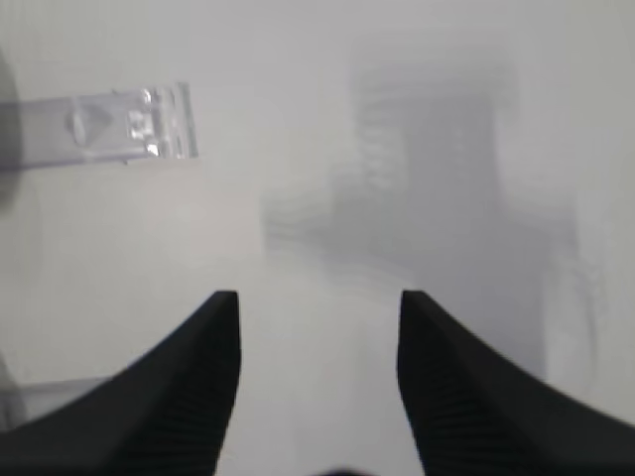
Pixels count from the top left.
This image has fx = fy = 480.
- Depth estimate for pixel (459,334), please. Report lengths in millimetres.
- 95mm
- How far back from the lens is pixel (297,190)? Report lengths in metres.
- 0.255m
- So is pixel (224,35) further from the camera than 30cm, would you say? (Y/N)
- N
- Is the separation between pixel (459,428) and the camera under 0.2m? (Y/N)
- Y
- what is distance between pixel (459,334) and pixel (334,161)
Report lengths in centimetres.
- 17.0cm
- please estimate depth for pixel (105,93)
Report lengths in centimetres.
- 24.3cm
